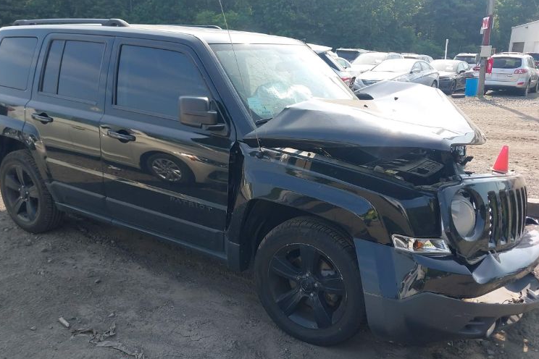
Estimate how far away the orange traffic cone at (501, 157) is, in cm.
430.5
